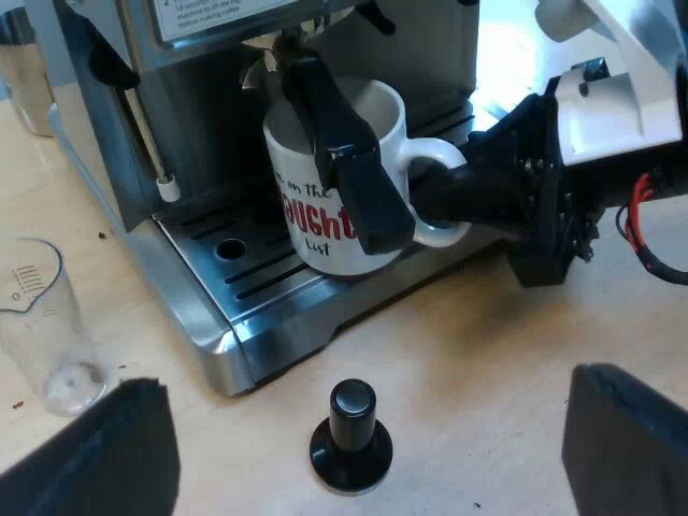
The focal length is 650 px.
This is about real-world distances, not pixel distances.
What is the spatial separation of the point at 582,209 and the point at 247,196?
23.7 cm

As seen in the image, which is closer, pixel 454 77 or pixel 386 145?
pixel 386 145

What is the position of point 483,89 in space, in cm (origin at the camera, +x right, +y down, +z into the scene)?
(13.3, -18.9, 66.9)

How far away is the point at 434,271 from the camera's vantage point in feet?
1.527

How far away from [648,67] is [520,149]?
6.6cm

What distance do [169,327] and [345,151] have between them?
9.31 inches

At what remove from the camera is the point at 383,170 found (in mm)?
275

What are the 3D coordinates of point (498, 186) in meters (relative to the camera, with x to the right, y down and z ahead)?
(0.072, -0.044, 0.324)

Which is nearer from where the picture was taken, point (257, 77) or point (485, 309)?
point (257, 77)

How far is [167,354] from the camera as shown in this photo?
44.1 cm

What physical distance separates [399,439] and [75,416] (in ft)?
0.663

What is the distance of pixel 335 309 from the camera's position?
16.44 inches

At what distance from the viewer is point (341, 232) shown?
378mm

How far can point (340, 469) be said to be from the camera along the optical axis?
379 millimetres

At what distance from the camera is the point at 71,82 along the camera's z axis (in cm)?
38.9

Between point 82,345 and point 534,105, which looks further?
point 82,345

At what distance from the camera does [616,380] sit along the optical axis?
0.351 ft
